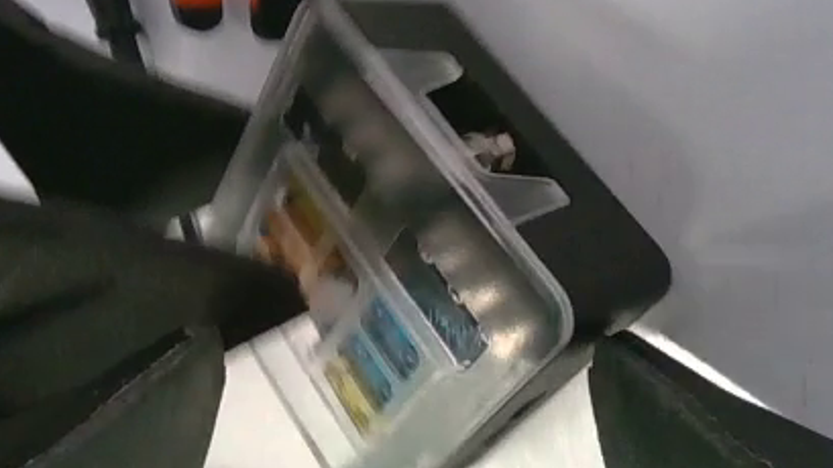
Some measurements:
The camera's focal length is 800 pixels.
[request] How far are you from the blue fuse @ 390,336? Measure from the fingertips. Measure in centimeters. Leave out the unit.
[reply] 1.2
